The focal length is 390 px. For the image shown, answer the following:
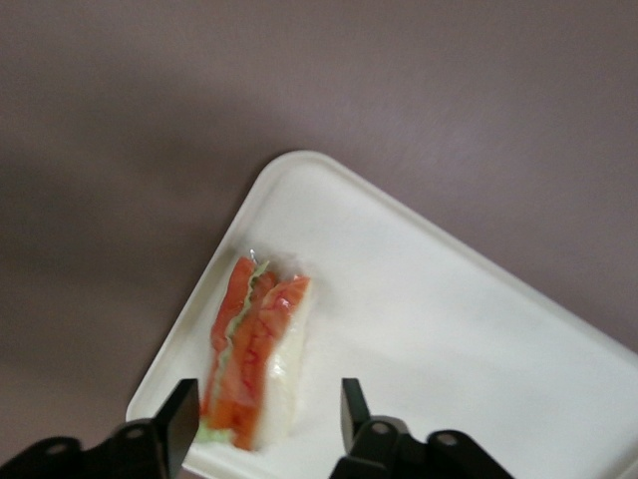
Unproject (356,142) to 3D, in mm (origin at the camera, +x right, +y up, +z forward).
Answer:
(23, 67, 252)

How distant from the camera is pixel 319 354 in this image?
11.50 inches

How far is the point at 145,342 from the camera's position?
0.289m

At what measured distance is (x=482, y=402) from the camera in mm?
307

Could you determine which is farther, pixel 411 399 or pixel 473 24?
pixel 411 399

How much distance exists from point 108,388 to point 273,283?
6.38 inches

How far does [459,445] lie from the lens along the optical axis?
103mm

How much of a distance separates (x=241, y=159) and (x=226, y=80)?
49mm

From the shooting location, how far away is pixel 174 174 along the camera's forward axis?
25.5 centimetres

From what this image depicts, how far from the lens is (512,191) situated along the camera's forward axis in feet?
0.863

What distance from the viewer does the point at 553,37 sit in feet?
0.779

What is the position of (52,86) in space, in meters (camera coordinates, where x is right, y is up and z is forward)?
(-0.168, 0.098, 0.239)

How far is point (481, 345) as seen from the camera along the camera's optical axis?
294 mm

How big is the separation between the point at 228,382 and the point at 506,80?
0.251 metres

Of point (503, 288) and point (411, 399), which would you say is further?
point (411, 399)

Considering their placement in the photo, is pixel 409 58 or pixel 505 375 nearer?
pixel 409 58

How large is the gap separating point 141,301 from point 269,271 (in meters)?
0.098

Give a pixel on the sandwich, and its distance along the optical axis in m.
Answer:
(258,360), 0.224 m
